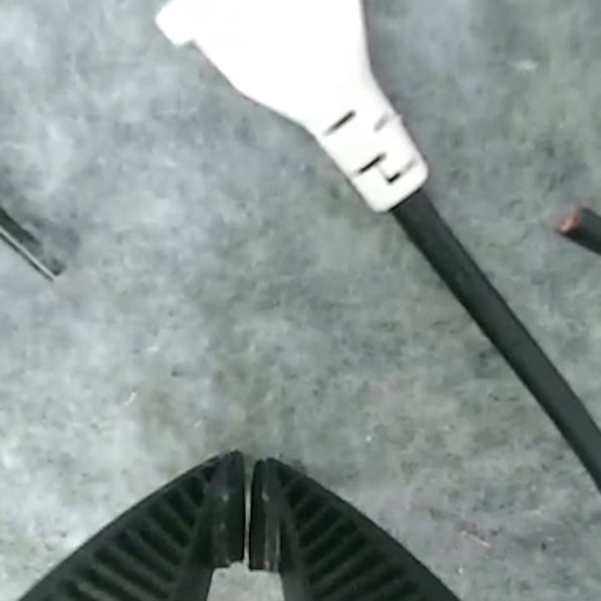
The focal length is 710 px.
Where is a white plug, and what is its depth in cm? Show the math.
Pixel: (286, 42)
Edge pixels: (279, 113), (362, 13)
Apparent span = sqrt((362 - 279)^2 + (113 - 13)^2) = 130 px
True span: about 1.6 cm
Depth = focal length * true span / apparent span = 710 * 1.6 / 130 = 8.7 cm
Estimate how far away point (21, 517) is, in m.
0.126
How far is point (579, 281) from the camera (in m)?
0.109
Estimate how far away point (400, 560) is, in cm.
9.9
